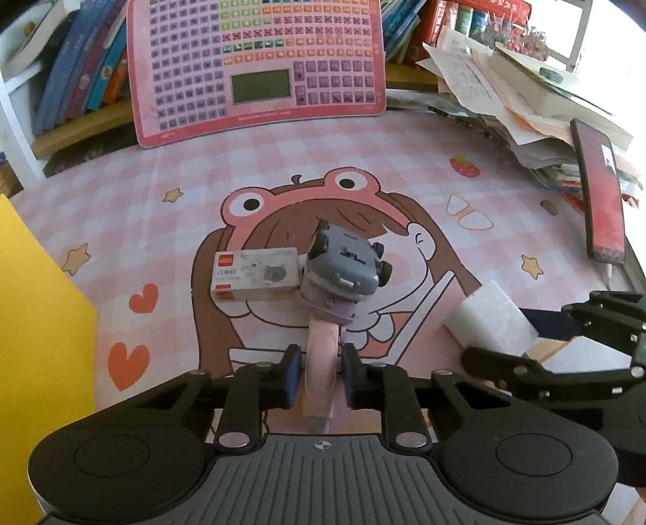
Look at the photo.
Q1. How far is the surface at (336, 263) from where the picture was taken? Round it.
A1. 15 cm.

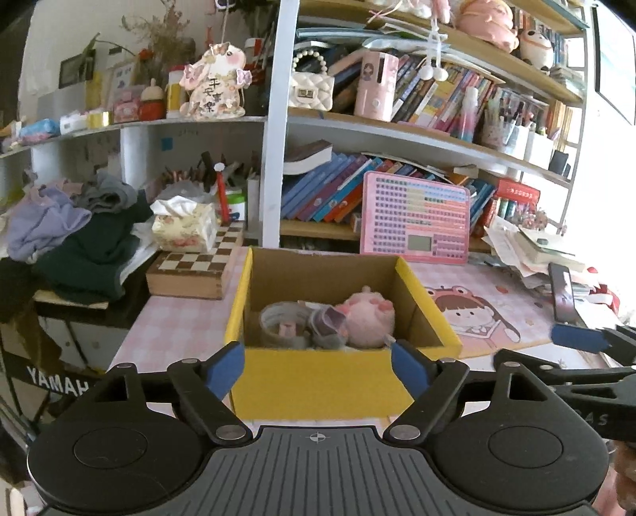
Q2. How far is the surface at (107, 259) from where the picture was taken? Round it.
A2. 45 cm.

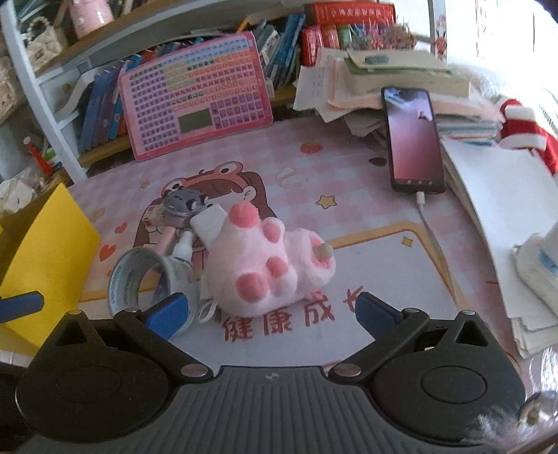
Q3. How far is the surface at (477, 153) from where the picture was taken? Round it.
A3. 31 cm.

